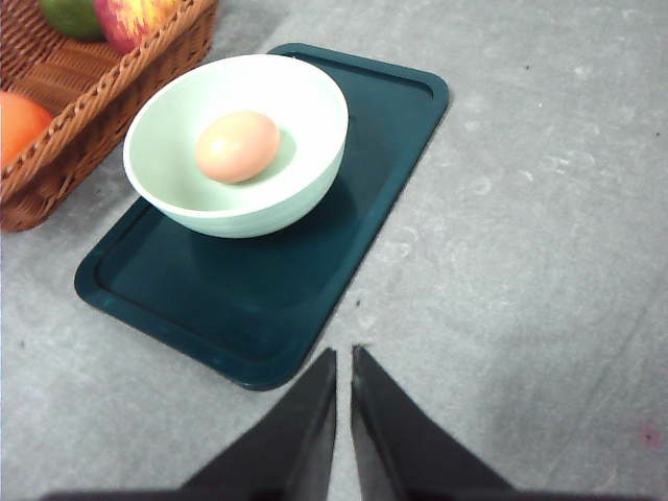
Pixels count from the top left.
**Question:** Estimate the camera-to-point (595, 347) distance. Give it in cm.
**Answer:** 25.3

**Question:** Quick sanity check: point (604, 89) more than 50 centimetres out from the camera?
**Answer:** no

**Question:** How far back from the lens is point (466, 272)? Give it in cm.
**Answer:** 28.4

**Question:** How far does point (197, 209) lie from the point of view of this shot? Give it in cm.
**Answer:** 30.1

